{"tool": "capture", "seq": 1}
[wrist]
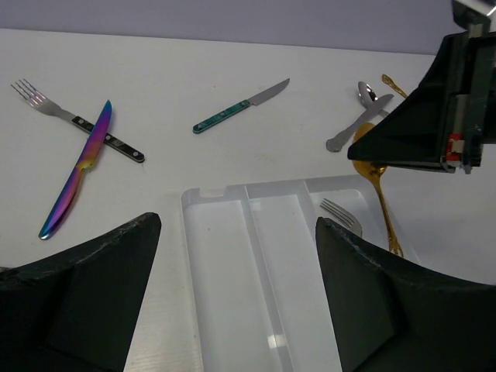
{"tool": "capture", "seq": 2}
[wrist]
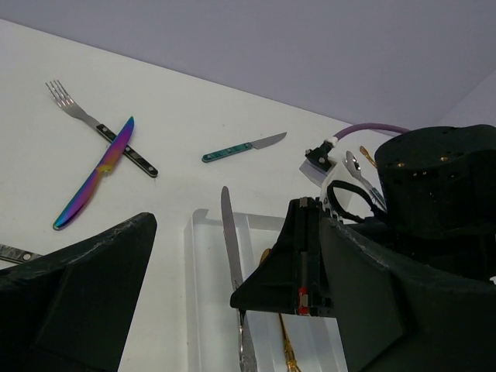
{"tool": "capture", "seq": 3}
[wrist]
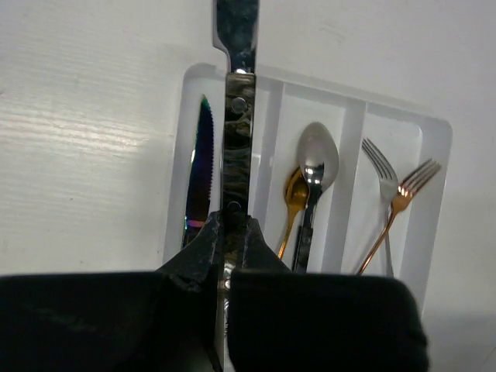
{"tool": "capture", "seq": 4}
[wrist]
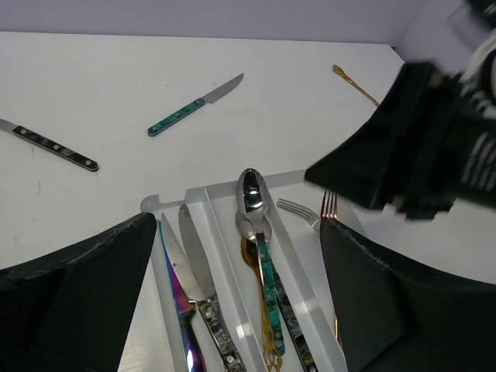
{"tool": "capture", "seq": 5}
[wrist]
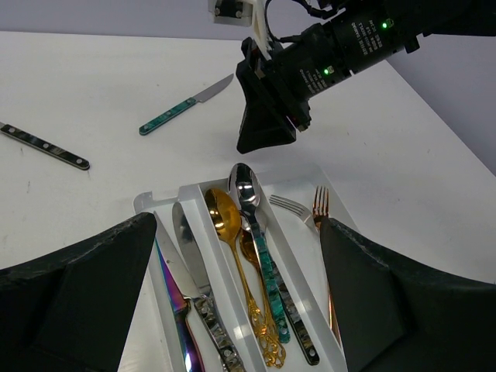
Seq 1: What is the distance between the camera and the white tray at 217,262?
Close to 34.2 cm.
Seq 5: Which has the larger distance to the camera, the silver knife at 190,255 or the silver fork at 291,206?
That would be the silver fork.
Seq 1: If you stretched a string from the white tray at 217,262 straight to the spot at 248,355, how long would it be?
Around 9.8 cm, point to point.
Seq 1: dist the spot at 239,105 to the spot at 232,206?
Roughly 19.0 cm.
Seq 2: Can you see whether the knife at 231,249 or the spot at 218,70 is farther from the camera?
The spot at 218,70, I'd say.
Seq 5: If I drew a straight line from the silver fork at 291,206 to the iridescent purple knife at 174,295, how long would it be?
Around 19.6 cm.
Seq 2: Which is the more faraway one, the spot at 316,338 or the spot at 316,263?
The spot at 316,338 is the farther one.
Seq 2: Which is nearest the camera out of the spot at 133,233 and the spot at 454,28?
It's the spot at 133,233.
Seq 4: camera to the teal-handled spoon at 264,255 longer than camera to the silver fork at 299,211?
no
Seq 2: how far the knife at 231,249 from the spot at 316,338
About 15.3 cm.
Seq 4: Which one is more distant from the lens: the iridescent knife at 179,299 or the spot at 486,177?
It's the iridescent knife at 179,299.
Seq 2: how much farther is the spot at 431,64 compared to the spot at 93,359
The gap is 62.3 cm.
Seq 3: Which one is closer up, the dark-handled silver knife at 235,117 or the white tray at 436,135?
Pretty sure it's the dark-handled silver knife.
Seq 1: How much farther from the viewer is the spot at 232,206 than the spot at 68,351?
Around 31.0 cm, I think.
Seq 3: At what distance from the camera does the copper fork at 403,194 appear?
Looks like 30.1 cm.
